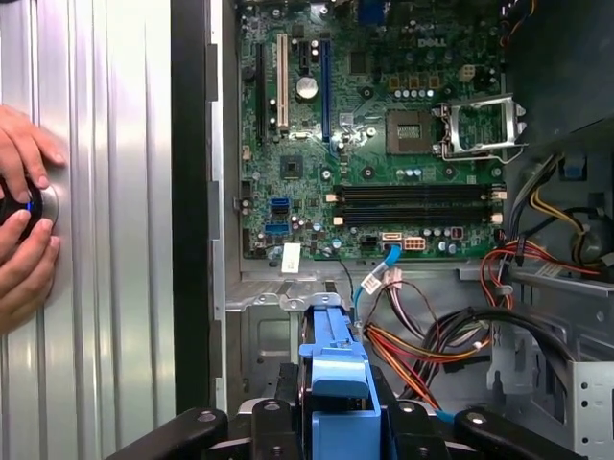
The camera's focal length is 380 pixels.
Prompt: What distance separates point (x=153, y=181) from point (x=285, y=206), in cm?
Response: Roughly 14.0 centimeters.

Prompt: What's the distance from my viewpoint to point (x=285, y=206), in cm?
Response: 35.3 centimeters from the camera.

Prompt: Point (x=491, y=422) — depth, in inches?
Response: Estimated at 4.1 inches.

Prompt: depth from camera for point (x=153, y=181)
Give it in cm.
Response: 38.1 centimeters or so.

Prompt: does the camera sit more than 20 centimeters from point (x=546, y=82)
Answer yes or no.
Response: Yes

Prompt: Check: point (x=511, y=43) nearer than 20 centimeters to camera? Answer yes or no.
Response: No

